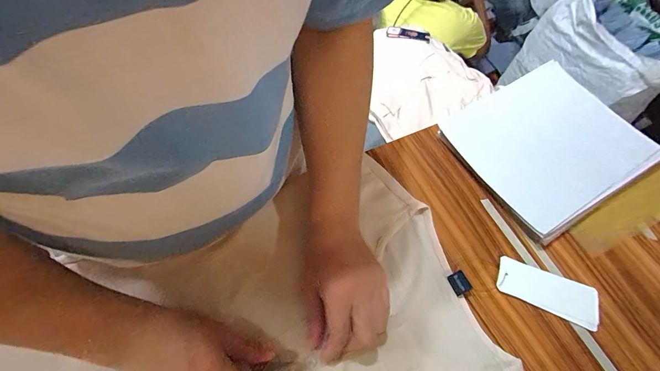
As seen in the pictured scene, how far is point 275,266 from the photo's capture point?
407 mm

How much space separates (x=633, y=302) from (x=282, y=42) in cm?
50.4

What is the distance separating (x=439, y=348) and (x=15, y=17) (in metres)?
0.425

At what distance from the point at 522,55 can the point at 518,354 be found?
1.192m

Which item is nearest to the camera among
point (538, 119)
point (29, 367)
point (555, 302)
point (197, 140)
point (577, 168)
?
point (197, 140)

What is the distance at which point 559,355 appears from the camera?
0.373 metres

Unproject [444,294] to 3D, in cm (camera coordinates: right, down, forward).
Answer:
(13.8, 13.2, 40.0)

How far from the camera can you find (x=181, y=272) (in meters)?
0.402

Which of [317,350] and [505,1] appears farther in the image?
[505,1]

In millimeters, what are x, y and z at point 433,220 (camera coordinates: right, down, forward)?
(139, 46, 446)

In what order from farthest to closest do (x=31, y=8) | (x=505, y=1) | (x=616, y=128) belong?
(x=505, y=1)
(x=616, y=128)
(x=31, y=8)

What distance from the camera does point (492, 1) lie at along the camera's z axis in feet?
6.049

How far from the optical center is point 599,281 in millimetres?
416

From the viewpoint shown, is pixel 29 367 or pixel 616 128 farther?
pixel 616 128

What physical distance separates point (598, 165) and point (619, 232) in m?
0.137

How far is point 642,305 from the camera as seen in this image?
0.404m

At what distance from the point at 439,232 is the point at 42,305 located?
16.65 inches

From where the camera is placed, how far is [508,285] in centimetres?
40.5

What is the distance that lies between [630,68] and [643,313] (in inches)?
34.83

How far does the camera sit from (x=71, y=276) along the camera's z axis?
308 millimetres

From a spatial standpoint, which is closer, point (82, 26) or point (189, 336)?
point (82, 26)

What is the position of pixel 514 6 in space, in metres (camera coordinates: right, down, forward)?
(0.987, -0.960, 1.776)

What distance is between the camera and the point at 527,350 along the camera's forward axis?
0.376m
